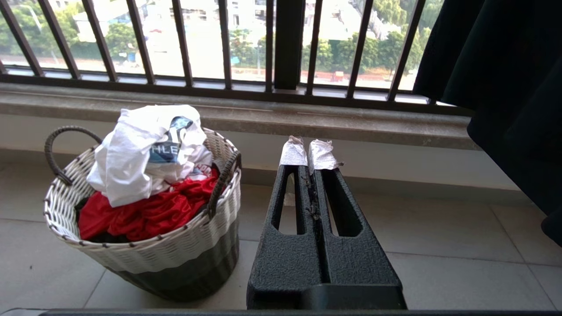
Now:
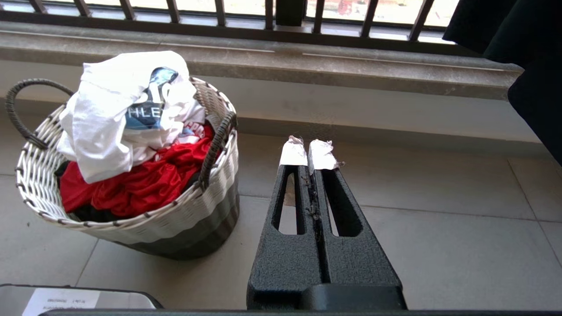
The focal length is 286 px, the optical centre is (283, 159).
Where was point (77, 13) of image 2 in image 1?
[107, 79]
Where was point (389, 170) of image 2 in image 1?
[380, 216]
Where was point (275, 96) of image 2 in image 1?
[273, 148]
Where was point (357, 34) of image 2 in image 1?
[343, 95]
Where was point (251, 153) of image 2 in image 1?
[250, 202]
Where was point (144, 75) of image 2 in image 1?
[165, 121]
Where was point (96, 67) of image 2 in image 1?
[132, 112]
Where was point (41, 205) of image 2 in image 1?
[63, 231]
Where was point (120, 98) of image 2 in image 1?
[147, 136]
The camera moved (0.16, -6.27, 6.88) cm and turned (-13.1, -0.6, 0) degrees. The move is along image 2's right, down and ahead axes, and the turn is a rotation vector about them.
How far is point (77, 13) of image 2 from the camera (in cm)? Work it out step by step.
In image 1: (107, 79)
Lens distortion: small
Without the rotation = (107, 79) rotated by (13.1, 0.6, 0) degrees = (94, 3)
Disparity in x = 94 - 77 = 17 px
Pixels from centre = 94 - 283 = -189 px
Depth = (focal length * move right - pixels from centre * move ahead) / disparity = (286 * 0.16 - (-189) * 6.88) / 17 = (45.76 - (-1300.32)) / 17 = 1346.08 / 17 = 79.2 cm
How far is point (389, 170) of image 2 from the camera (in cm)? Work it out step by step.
In image 1: (380, 216)
Lens distortion: small
Without the rotation = (380, 216) rotated by (13.1, 0.6, 0) degrees = (381, 150)
Disparity in y = 150 - 170 = -20 px
Pixels from centre = 150 - 159 = -9 px
Depth = (focal length * move down - pixels from centre * move ahead) / disparity = (286 * (-6.27) - (-9) * 6.88) / (-20) = (-1793.22 - (-61.92)) / (-20) = -1731.3 / (-20) = 86.6 cm
